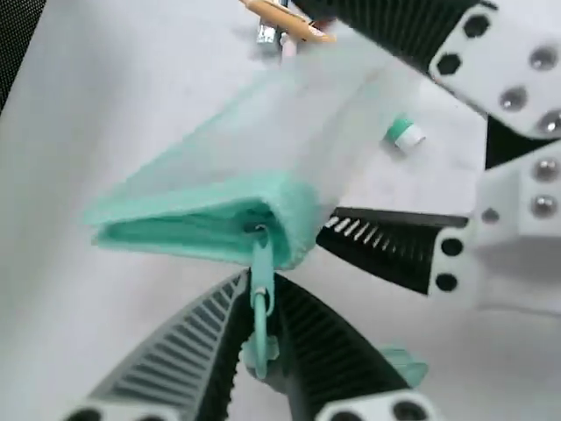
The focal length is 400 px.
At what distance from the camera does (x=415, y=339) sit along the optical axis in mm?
271

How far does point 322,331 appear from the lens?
0.10 metres

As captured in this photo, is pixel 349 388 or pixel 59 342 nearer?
pixel 349 388

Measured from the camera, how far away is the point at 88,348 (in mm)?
342

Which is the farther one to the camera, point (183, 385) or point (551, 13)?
point (551, 13)

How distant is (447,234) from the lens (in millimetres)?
105

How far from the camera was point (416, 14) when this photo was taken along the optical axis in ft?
0.32

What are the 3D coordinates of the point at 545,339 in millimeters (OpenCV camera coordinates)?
(171, 85, 249)

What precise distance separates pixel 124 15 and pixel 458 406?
38.3 centimetres

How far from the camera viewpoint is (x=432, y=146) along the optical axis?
0.28 m

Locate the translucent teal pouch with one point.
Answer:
(254,167)

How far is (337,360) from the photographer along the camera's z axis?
0.09 metres

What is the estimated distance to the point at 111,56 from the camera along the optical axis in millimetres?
335

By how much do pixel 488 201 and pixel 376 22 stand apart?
0.05 metres

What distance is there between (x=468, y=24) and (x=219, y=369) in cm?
9.7

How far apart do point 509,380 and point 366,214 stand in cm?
20.5

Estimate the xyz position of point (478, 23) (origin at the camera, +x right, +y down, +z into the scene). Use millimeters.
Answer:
(46, -40, 89)
